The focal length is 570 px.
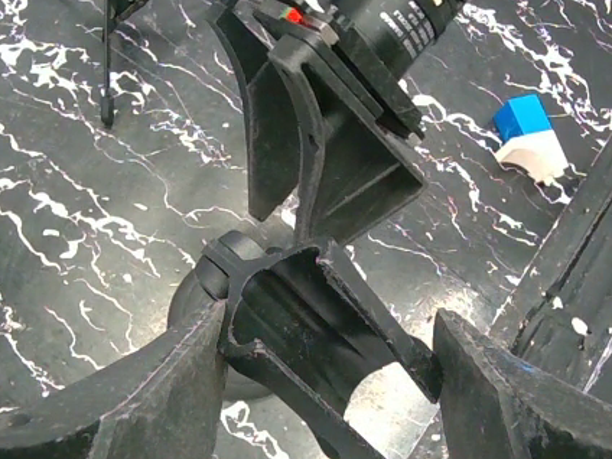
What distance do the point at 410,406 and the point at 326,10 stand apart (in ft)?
1.06

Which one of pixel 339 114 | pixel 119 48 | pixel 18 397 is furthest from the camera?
pixel 119 48

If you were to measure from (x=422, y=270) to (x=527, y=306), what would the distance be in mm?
105

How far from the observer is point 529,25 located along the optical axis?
0.60 m

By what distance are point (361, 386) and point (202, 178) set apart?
0.21m

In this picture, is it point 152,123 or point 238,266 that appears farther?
point 152,123

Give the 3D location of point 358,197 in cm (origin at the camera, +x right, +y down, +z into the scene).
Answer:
(2.6, -1.6, 27.8)

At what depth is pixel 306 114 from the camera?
240 millimetres

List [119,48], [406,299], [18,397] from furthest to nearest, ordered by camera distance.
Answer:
[119,48] > [406,299] > [18,397]

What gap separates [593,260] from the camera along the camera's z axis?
1.709ft

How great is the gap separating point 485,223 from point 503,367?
0.43 meters

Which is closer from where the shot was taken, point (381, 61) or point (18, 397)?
point (381, 61)

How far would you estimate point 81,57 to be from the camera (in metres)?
0.50

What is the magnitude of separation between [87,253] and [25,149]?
3.97 inches

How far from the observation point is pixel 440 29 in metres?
0.28

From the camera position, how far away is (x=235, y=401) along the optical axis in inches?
16.79

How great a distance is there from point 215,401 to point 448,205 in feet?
1.36

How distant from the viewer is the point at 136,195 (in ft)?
1.53

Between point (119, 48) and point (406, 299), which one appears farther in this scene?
point (119, 48)

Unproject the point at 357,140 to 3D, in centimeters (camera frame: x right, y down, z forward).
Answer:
(2.4, -4.0, 25.8)

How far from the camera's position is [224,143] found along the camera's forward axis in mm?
495

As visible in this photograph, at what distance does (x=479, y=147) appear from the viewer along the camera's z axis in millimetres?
537

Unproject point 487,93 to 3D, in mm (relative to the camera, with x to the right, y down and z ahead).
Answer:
(181, -136, 560)
